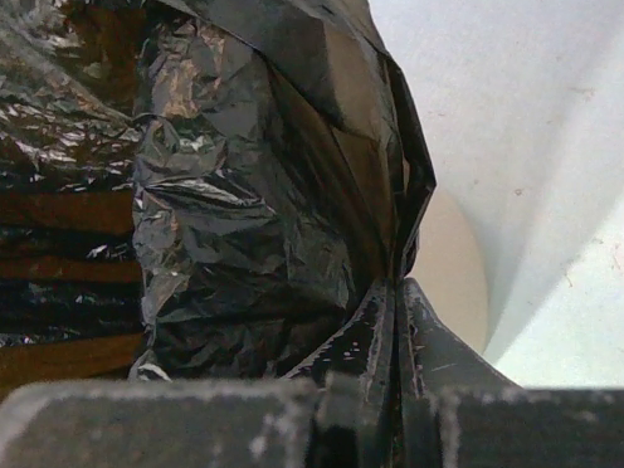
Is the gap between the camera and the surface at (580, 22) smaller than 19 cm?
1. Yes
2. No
2

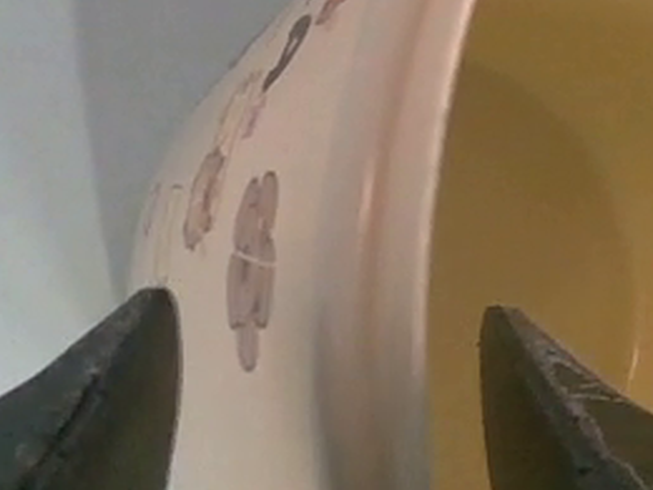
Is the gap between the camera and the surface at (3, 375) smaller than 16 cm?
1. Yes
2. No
2

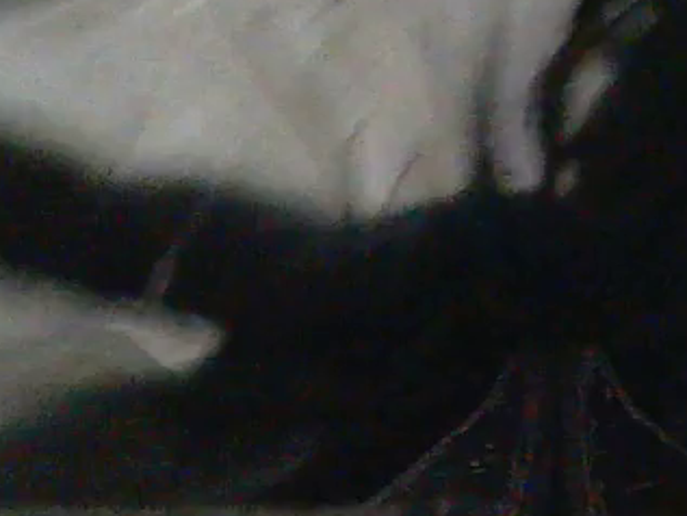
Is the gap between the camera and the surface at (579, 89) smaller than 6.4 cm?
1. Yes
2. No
2

